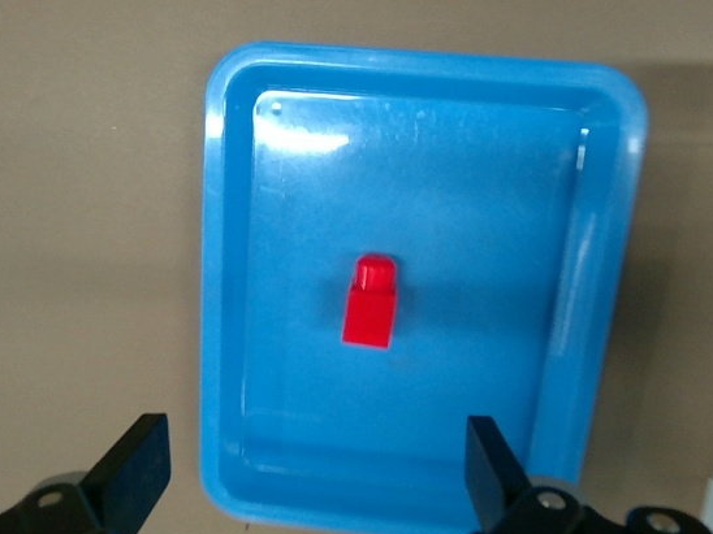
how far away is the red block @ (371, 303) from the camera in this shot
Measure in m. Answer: about 0.324 m
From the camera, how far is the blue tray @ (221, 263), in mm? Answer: about 328 mm
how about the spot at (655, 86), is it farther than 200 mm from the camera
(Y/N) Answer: Y
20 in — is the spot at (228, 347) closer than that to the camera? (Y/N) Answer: Y
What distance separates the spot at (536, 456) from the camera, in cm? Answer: about 36.8 cm
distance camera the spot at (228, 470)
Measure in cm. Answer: about 37.3 cm
